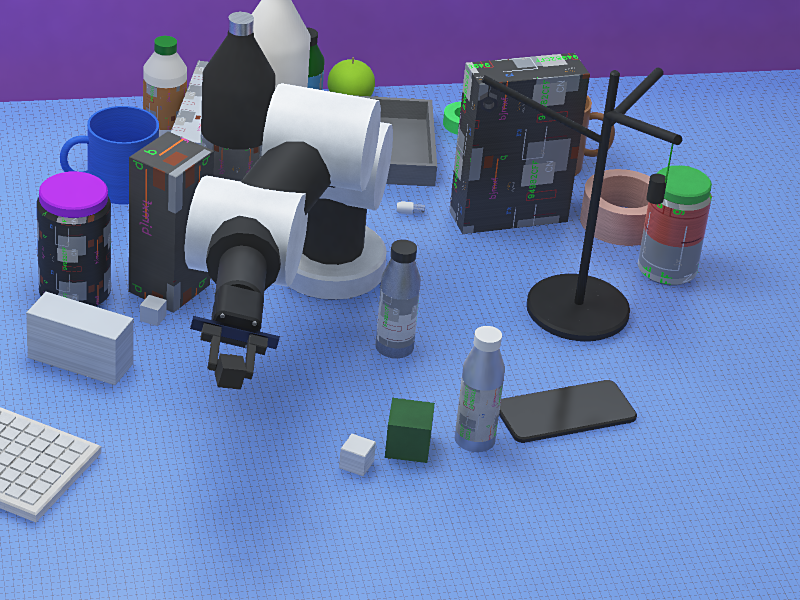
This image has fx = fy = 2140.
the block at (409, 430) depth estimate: 2.4 meters
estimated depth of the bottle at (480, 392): 2.4 meters
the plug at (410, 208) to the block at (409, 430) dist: 0.5 meters
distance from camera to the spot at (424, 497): 2.3 meters
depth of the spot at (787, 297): 2.7 meters
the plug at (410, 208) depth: 2.8 meters
